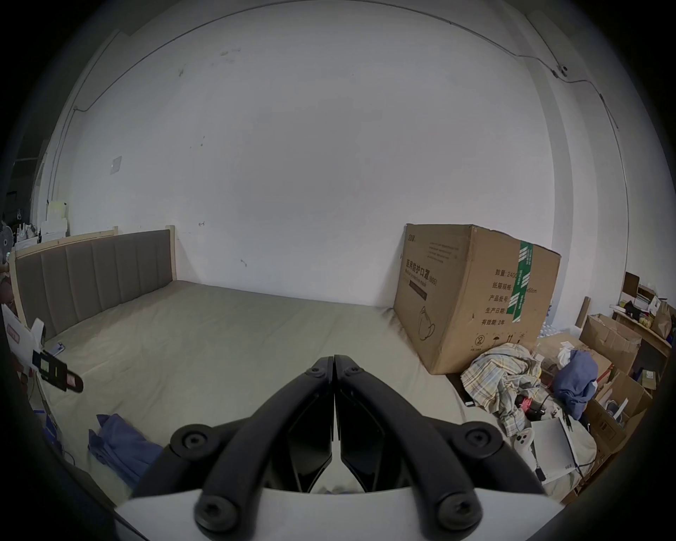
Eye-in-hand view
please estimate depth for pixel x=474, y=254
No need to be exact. 48 cm.
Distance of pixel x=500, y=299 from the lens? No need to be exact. 50 cm.
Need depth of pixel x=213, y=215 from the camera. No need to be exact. 106 cm.
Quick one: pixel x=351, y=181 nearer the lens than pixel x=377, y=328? No.
